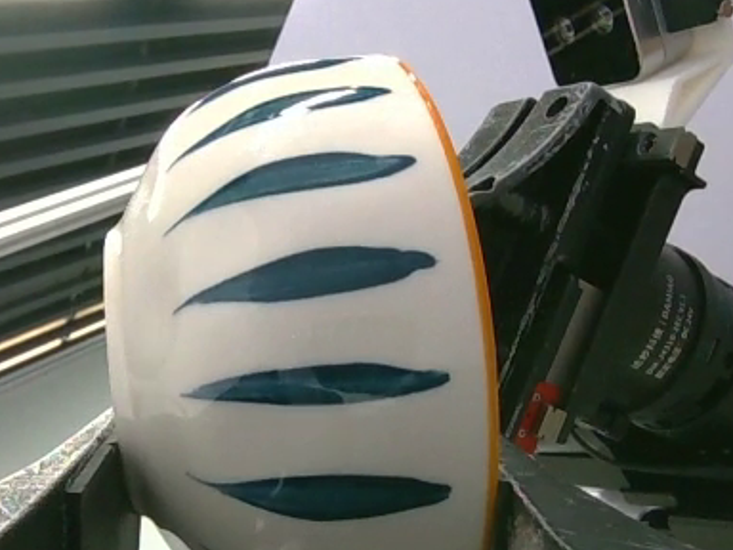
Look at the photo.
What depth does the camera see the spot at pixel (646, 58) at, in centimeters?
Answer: 23 centimeters.
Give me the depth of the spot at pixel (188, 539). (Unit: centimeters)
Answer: 11 centimeters.
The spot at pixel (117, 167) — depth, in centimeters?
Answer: 298 centimeters.
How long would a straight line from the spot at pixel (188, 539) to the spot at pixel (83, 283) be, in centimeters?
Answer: 348 centimeters.
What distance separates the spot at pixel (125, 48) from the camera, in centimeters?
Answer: 254 centimeters.
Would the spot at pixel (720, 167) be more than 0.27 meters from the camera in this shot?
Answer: Yep.
